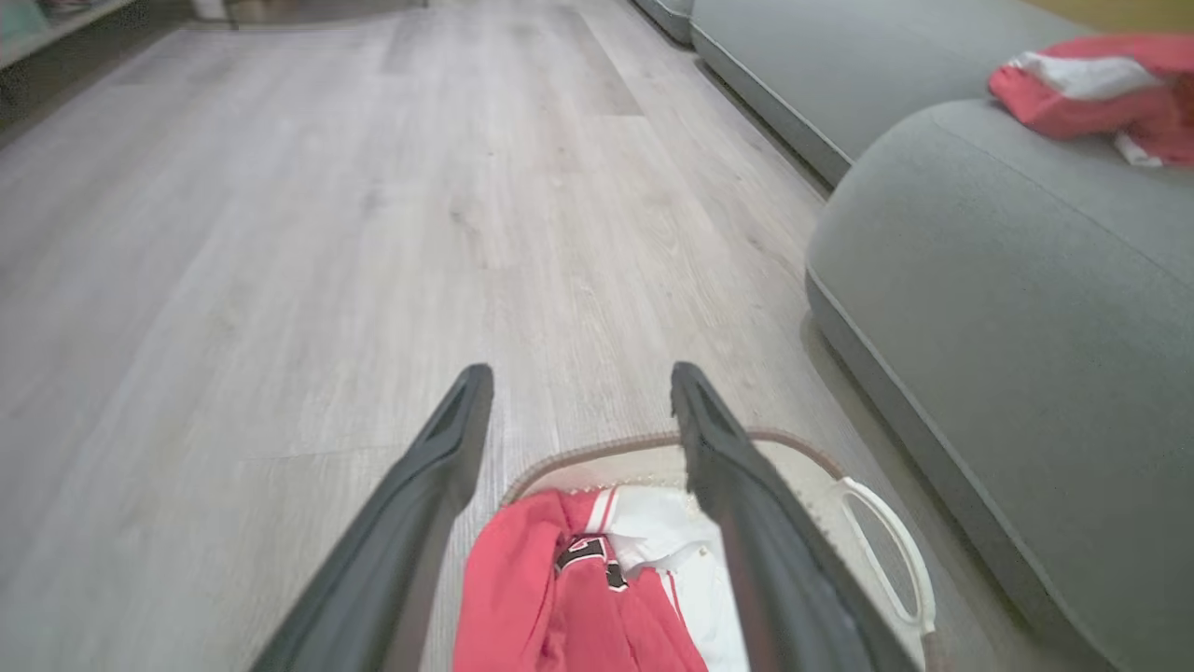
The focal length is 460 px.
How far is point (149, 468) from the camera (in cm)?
49.2
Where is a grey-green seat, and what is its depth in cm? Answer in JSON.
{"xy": [1007, 279], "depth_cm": 37.4}
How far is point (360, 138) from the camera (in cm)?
104.0
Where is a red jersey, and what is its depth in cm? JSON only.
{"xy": [549, 596], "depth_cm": 30.1}
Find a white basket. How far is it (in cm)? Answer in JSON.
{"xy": [887, 542], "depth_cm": 33.3}
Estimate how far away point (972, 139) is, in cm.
42.7
